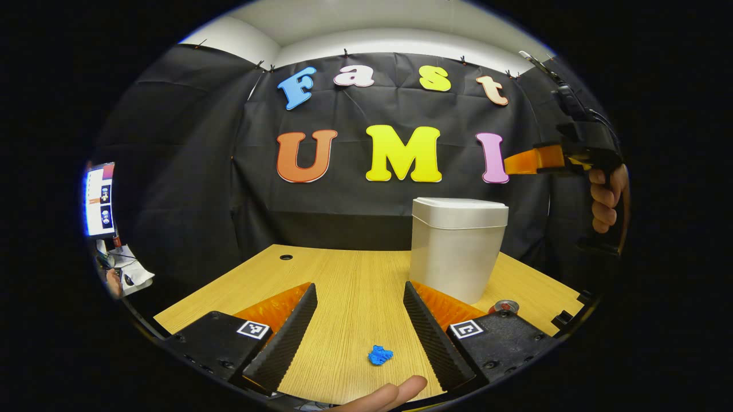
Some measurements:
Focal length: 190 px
**What's the camera depth reading for pixel (418, 149) (m)? Answer in a sentence.**
It's roughly 0.737 m from the lens.

**Find the distance between pixel (241, 265) and the camera. Give it in m. Tell me briefly.**
Around 0.493 m.

**Range to pixel (333, 251) (m)? Answer in a sentence.**
Pixel (333, 251) sits about 0.716 m away.

**Along the viewing direction, how far away is pixel (287, 273) (m)? Answer in a sentence.**
It's 0.494 m away.

**Say whether pixel (402, 76) is located less than 1.1 m from the camera that shot this. Yes or no?**
Yes

